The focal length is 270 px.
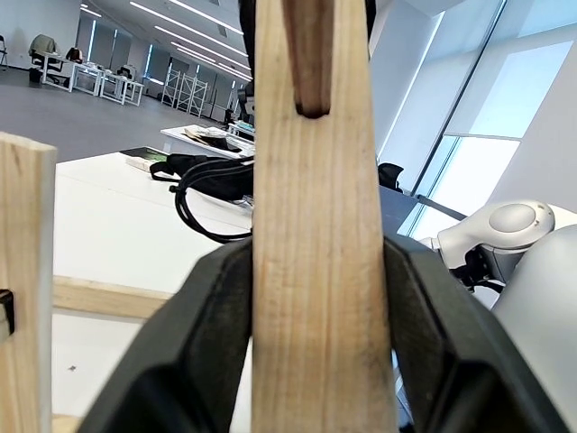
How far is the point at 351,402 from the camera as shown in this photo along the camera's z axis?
0.074 meters

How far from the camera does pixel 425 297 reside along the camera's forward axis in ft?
0.198

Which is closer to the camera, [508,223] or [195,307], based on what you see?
[195,307]

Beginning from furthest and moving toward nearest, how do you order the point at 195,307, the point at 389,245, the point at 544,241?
the point at 544,241 → the point at 389,245 → the point at 195,307

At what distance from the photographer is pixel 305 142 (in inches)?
3.46

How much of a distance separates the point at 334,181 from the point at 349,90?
33 mm

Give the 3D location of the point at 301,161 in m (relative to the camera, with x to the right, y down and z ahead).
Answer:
(-0.001, -0.022, 0.087)

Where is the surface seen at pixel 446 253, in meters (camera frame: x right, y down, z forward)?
(0.179, 0.029, 0.344)

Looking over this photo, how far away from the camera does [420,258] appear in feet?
0.233

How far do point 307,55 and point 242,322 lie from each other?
0.074 metres

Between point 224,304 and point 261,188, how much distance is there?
0.122 ft

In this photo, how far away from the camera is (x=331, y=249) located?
0.082 m

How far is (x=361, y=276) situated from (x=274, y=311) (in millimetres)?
27

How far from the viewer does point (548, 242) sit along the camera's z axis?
250mm

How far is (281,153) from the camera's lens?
87 mm

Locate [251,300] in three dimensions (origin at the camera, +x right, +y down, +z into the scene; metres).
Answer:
(-0.016, 0.021, 0.080)

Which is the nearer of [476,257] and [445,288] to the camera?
[445,288]

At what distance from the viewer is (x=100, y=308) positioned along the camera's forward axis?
0.362 meters

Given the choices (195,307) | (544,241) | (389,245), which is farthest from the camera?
(544,241)

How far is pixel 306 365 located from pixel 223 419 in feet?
0.079

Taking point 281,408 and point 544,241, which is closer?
point 281,408

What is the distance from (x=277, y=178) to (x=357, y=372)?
0.061 metres

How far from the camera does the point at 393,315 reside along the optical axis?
7.8cm
